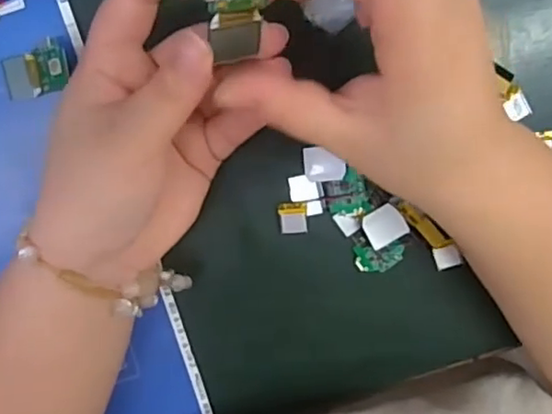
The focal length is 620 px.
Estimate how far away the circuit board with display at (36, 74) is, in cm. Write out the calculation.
Edges: (4, 80), (68, 62)
Physical size ≈ 3.3 cm
Apparent size = √((68 − 4)² + (80 − 62)²) = 66 px
Distance = focal length × physical size / apparent size = 620 × 3.3 / 66 = 31.0 cm
